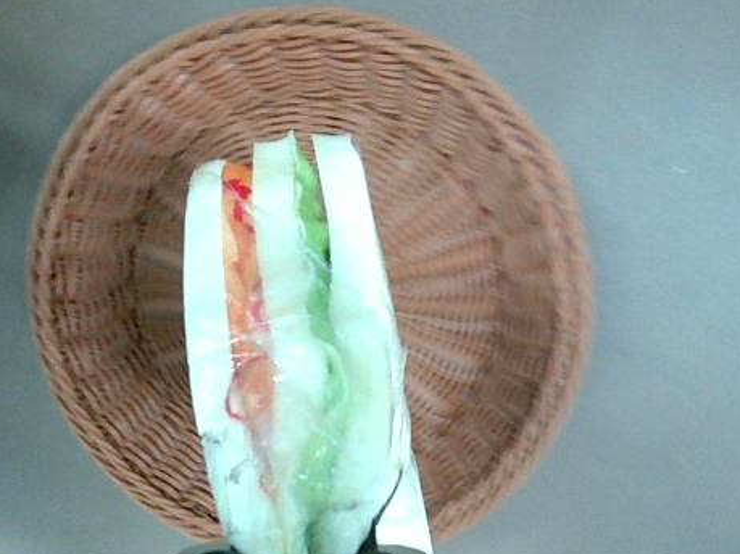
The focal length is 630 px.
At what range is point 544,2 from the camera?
0.336 metres

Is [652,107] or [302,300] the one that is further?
[652,107]

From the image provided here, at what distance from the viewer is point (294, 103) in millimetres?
344

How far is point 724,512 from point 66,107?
0.462 meters

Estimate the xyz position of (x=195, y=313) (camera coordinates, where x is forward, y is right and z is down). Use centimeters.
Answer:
(14.2, -4.0, 0.8)

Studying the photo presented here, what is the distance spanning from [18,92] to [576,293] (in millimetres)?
335

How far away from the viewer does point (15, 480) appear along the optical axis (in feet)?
1.360

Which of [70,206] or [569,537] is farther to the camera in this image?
[569,537]

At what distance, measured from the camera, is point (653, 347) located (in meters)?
0.359

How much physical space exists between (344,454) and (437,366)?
235 mm

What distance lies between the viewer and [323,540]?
11.6 cm

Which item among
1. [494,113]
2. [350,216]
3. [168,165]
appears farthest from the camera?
[168,165]

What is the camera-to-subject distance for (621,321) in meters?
0.358

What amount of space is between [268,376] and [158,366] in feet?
0.885

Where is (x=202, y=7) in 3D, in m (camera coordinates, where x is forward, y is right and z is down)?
(0.354, -0.093, -0.149)

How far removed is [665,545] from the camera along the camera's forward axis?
377 mm

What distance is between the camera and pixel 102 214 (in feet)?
1.130

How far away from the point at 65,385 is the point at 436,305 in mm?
209

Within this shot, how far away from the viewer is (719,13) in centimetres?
32.9

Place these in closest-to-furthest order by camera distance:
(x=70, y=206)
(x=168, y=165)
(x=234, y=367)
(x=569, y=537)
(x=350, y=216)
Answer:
(x=234, y=367)
(x=350, y=216)
(x=70, y=206)
(x=168, y=165)
(x=569, y=537)

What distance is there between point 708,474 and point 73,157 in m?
0.398

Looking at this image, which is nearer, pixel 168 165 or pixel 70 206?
pixel 70 206

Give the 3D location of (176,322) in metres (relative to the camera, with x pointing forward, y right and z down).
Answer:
(0.368, -0.114, 0.027)
